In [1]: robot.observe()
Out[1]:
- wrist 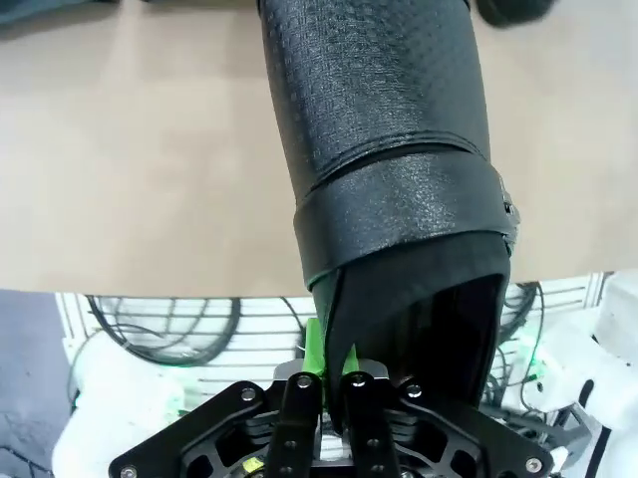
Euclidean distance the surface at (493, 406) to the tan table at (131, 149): 29.6 inches.
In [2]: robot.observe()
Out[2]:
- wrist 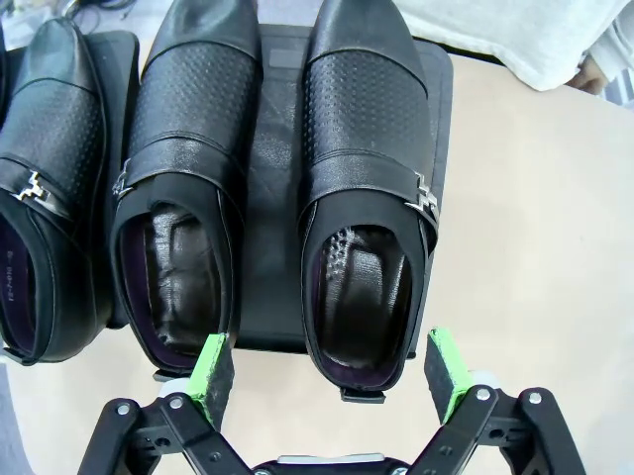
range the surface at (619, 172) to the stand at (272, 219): 18.7 inches.
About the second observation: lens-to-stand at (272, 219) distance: 10.2 inches.
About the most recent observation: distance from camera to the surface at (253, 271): 10.5 inches.
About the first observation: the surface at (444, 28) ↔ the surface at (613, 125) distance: 18.5 inches.
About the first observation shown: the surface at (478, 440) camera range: 3.0 inches.
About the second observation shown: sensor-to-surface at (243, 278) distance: 10.6 inches.
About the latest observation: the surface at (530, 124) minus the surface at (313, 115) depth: 6.5 inches.
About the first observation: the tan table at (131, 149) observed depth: 12.2 inches.
